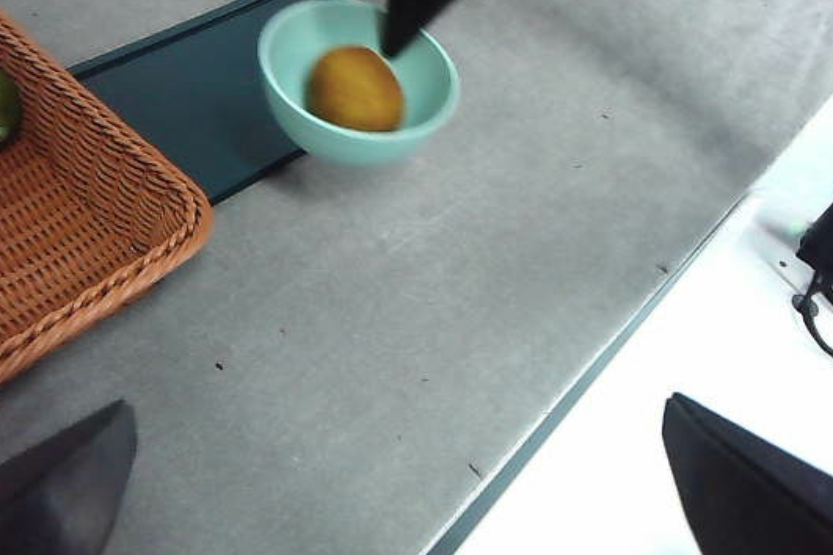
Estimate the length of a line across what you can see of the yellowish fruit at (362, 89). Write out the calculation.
Real span ≈ 6.5 cm
Edge pixels: (306, 89), (400, 89)
Span in pixels = 400 − 306 = 94 px
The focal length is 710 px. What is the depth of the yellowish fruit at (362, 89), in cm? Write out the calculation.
Distance = focal length × real span / span in pixels = 710 × 6.5 / 94 = 49.1 cm
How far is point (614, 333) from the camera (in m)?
0.477
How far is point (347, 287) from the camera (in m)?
0.462
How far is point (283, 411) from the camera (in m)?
0.404
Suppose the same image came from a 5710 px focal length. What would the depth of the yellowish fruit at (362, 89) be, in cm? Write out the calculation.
Distance = focal length × real span / span in pixels = 5710 × 6.5 / 94 = 394.8 cm
